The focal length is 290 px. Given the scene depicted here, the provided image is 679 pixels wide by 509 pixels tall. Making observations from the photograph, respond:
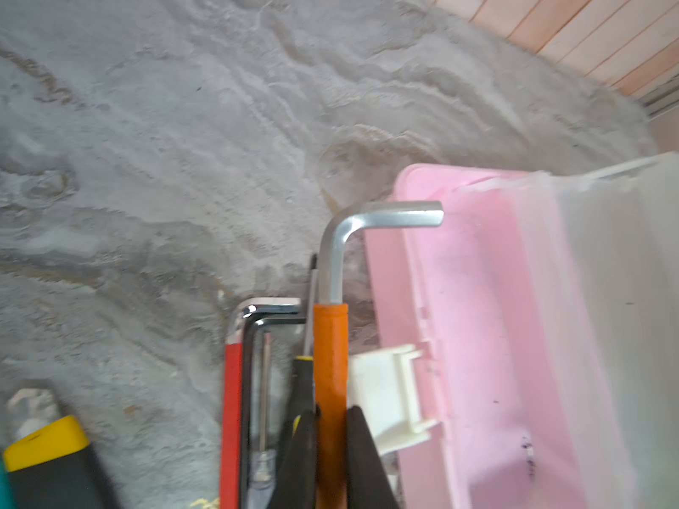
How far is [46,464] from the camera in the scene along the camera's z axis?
13.9cm

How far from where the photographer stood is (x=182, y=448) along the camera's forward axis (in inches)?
6.73

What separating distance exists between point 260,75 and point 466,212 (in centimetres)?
22.8

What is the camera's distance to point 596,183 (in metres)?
0.228

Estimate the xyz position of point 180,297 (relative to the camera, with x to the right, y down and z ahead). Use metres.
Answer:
(-0.108, 0.028, 0.190)

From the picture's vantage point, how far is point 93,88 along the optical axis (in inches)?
7.90

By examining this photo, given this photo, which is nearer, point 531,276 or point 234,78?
point 531,276

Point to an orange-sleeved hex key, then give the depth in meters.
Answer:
(330, 352), 0.089 meters

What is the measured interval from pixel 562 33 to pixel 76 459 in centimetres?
70.5

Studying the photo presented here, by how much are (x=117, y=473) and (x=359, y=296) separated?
0.187 metres

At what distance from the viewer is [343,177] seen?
0.855ft

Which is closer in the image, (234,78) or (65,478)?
(65,478)

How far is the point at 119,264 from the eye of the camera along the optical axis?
0.595ft

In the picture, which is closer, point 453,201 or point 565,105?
point 453,201

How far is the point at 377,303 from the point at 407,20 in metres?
0.319

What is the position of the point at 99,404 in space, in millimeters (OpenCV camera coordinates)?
(-142, 83, 161)

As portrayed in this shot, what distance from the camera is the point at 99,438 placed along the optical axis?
0.158 m

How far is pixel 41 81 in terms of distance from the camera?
190 millimetres
